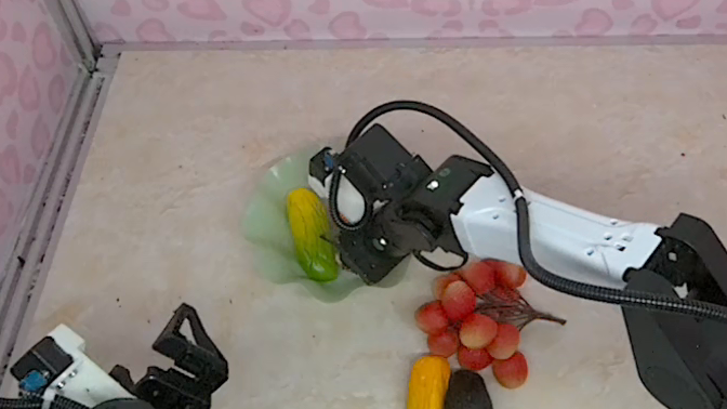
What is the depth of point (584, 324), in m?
0.950
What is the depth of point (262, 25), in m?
1.250
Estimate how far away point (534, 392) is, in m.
0.895
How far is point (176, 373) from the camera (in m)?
0.677
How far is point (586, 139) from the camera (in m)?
1.123
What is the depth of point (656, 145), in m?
1.106
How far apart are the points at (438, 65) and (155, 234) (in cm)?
46.2
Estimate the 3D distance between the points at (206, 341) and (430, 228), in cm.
22.2
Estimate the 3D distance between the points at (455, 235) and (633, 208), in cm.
41.6
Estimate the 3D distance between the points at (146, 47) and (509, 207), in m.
0.802
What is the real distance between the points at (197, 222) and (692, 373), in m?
0.687
